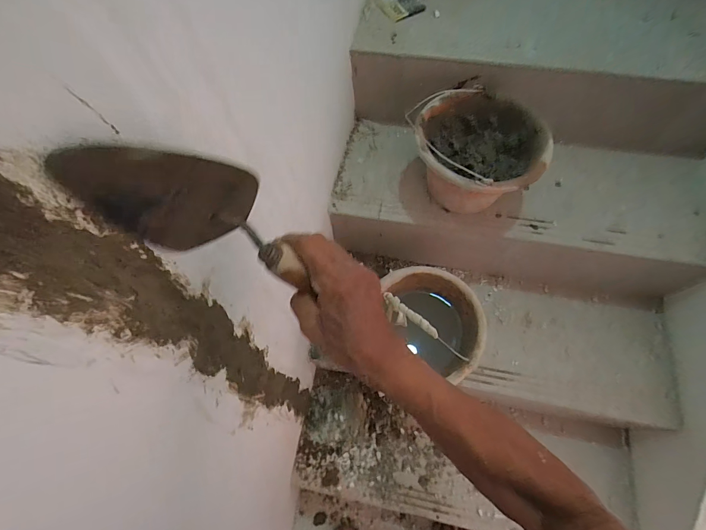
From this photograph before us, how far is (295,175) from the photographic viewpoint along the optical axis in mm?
586

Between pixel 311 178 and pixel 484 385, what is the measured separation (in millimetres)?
606

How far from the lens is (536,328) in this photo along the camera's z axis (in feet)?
2.787

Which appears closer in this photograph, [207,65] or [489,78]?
[207,65]

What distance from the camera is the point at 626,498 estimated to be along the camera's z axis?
2.945 feet

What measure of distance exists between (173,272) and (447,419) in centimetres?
27.2

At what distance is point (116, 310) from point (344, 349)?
0.564 ft

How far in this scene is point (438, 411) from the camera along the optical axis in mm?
316

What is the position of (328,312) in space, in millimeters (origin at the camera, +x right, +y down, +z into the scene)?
(-21, 40, 298)

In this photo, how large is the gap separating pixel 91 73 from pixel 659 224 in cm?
108.9

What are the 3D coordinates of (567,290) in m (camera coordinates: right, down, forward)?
(0.527, 0.064, 0.871)

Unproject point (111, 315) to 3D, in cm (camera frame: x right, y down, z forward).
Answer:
(-16.4, 3.5, 24.1)

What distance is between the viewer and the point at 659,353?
82.7 cm

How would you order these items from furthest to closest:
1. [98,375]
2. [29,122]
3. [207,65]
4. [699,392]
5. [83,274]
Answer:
[699,392], [207,65], [98,375], [83,274], [29,122]

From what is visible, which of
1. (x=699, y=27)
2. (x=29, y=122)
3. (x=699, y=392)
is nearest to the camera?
(x=29, y=122)

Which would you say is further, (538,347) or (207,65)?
(538,347)

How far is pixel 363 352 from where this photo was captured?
1.001 ft

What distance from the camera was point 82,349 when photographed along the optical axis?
222mm

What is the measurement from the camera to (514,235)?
0.794m

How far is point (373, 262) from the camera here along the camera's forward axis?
3.152 ft

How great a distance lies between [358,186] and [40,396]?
70.0cm

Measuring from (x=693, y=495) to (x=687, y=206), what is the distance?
0.648 meters
